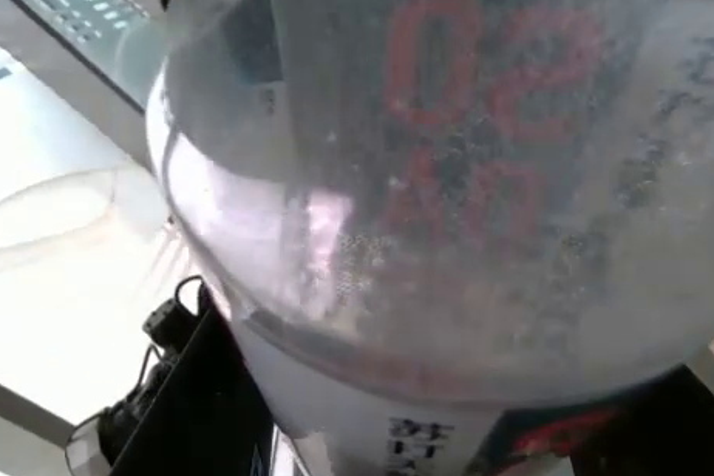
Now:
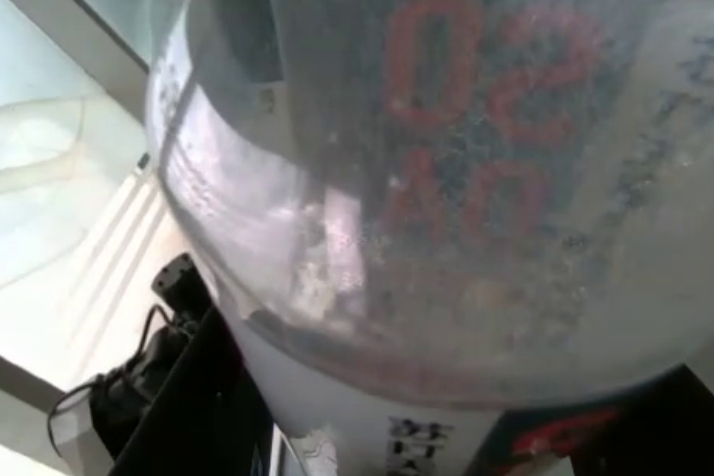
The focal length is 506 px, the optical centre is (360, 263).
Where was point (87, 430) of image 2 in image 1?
[95, 454]
